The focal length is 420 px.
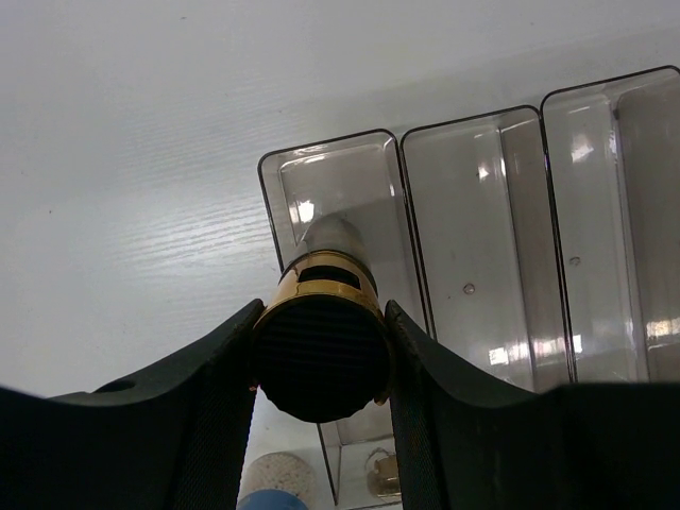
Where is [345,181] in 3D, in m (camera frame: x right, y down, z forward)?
(0.004, -0.054, 0.292)

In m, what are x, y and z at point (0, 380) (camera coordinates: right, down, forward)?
(-0.263, 0.095, 0.320)

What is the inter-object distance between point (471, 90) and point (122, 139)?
0.794ft

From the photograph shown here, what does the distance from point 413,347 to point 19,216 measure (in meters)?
0.32

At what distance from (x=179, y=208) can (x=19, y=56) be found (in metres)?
0.14

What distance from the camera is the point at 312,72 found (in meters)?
0.28

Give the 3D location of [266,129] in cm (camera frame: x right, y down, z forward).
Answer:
(-5.1, -8.9, 28.6)

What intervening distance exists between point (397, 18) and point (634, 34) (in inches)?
6.21

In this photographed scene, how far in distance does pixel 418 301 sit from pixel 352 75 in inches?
6.46

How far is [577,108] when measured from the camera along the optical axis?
28.3cm

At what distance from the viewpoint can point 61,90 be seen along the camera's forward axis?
283 millimetres

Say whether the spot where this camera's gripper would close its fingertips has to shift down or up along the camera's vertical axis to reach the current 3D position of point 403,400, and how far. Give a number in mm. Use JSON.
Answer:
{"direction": "down", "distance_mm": 17}

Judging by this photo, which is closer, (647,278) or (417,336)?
(417,336)

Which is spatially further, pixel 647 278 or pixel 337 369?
pixel 647 278

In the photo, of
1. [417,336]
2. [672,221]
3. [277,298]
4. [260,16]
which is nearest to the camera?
[417,336]

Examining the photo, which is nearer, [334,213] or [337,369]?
[337,369]

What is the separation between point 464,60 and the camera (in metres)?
0.28

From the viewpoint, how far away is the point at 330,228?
25.9cm

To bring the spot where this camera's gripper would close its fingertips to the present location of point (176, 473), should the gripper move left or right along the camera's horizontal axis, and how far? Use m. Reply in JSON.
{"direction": "left", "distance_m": 0.022}

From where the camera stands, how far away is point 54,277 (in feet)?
1.00

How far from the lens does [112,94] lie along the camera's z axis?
0.928 ft

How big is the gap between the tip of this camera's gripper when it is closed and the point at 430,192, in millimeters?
172

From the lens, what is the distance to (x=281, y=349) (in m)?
0.12

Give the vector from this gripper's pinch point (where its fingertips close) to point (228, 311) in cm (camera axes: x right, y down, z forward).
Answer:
(-7.6, 2.3, 16.0)

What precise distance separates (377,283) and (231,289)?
0.11 metres

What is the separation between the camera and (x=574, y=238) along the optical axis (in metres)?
0.30

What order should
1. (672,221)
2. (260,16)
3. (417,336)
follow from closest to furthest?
(417,336) < (260,16) < (672,221)
